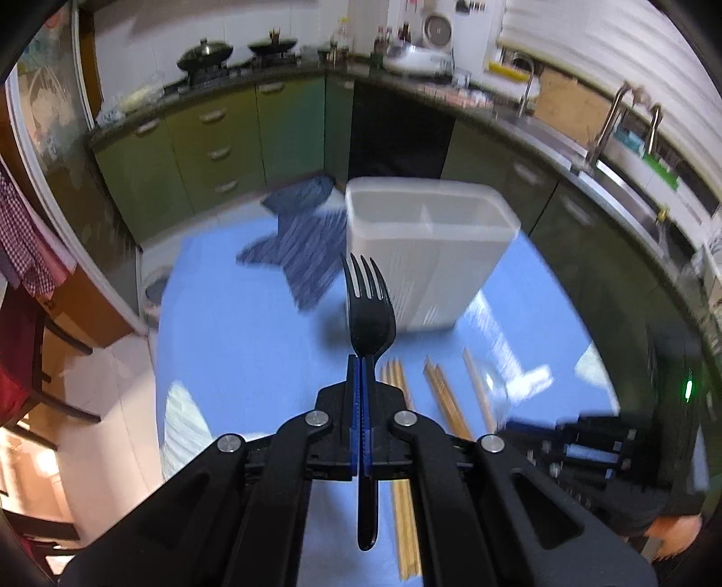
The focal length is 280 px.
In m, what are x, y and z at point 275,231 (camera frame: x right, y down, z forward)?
(-0.130, -0.099, 0.410)

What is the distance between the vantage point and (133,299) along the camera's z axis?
1.009 metres

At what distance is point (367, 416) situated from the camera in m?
0.086

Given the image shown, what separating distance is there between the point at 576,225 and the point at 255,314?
806 mm

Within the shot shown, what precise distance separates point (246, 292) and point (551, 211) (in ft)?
2.621

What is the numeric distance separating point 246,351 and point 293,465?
10.34 inches

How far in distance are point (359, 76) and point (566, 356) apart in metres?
1.315

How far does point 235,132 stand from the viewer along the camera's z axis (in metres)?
1.159

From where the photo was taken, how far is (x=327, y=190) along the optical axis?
1.692 metres

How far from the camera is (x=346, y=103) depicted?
1168 millimetres

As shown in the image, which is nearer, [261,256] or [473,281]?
[473,281]

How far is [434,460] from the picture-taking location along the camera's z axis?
61mm

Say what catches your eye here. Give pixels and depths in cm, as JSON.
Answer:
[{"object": "black plastic fork", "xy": [369, 311], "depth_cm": 12.7}]

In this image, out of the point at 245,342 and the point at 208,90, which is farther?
the point at 208,90

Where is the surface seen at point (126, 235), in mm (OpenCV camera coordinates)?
(-1301, -340, 1124)

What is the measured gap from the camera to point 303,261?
0.378 meters

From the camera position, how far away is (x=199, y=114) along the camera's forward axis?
963 millimetres
